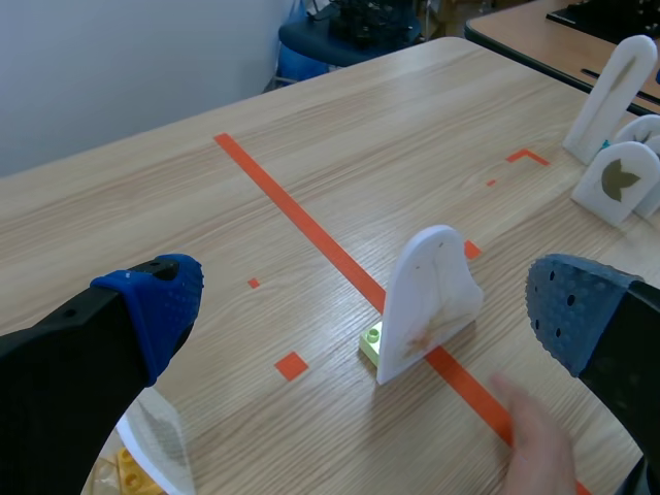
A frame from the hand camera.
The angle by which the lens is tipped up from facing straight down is 42 degrees.
